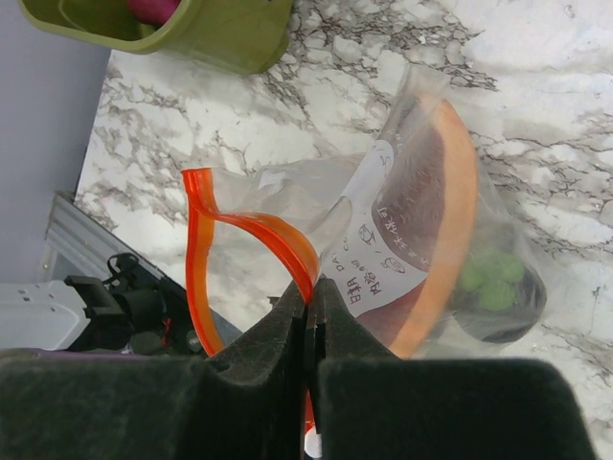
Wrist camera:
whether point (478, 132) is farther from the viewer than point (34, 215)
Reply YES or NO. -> NO.
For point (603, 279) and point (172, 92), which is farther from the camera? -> Point (172, 92).
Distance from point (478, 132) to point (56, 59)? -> About 60.3 cm.
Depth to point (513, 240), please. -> About 35.8 cm.
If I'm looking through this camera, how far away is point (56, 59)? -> About 62.7 cm.
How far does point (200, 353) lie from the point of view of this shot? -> About 58.3 cm.
